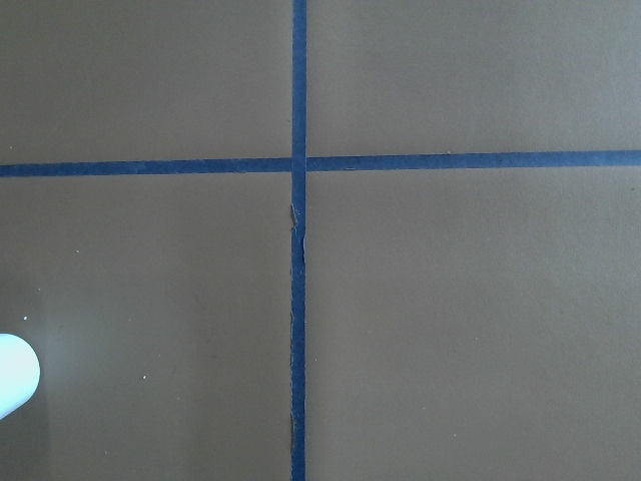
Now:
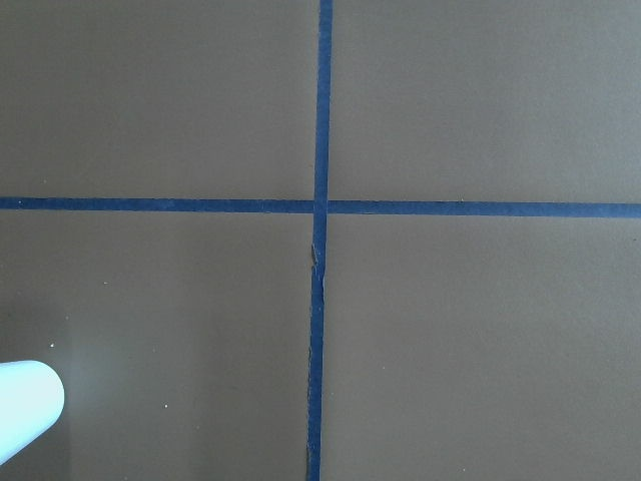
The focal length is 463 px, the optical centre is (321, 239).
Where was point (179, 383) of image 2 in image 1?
[157, 353]
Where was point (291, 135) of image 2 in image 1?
[266, 89]
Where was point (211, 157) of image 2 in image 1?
[183, 116]
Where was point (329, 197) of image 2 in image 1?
[307, 154]
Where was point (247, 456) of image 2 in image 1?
[230, 426]
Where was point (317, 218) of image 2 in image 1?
[296, 177]
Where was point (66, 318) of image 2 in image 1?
[39, 289]
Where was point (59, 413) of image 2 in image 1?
[35, 387]
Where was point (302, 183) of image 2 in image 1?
[280, 140]
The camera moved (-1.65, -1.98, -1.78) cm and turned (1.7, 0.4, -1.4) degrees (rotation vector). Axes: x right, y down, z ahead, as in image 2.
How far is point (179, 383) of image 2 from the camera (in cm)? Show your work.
Same point in image 1: (157, 353)
Lens distortion: small
Corrected for the turn = (157, 353) rotated by (-1.7, -0.4, 1.4) degrees = (149, 364)
Disparity in x = 149 - 179 = -30 px
Pixels from centre = 149 - 321 = -172 px
Depth = (focal length * move right - pixels from centre * move ahead) / disparity = (463 * (-1.65) - (-172) * (-1.78)) / (-30) = (-763.95 - 306.16) / (-30) = -1070.11 / (-30) = 35.7 cm
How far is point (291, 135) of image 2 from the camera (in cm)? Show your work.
Same point in image 1: (266, 89)
Lens distortion: small
Corrected for the turn = (266, 89) rotated by (-1.7, -0.4, 1.4) degrees = (267, 103)
Disparity in y = 103 - 135 = -32 px
Pixels from centre = 103 - 239 = -136 px
Depth = (focal length * move down - pixels from centre * move ahead) / disparity = (463 * (-1.98) - (-136) * (-1.78)) / (-32) = (-916.74 - 242.08) / (-32) = -1158.82 / (-32) = 36.2 cm
